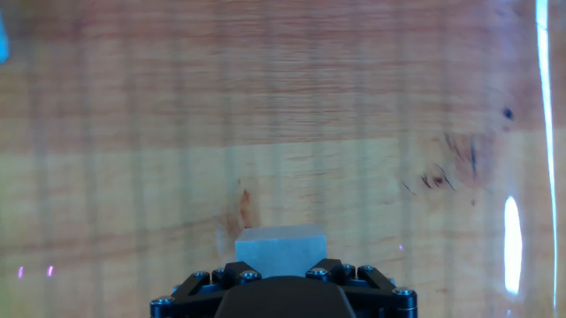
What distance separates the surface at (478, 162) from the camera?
~37.8 cm.
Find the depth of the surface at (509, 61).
~37.6 cm.
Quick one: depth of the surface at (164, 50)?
~34.8 cm.
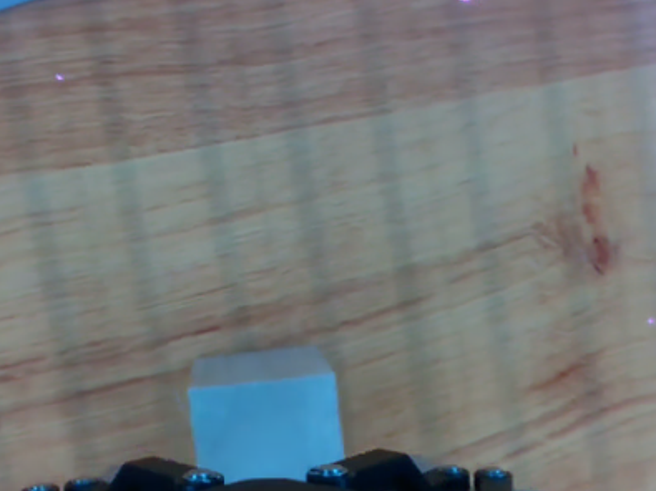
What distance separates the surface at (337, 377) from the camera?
~35.5 cm.
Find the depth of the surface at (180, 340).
~34.4 cm.
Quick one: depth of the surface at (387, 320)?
~35.7 cm.
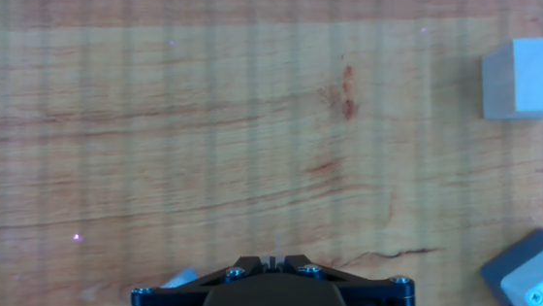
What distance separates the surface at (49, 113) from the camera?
~42.8 cm.
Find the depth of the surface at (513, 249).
~40.3 cm.
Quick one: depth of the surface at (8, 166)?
~42.8 cm.
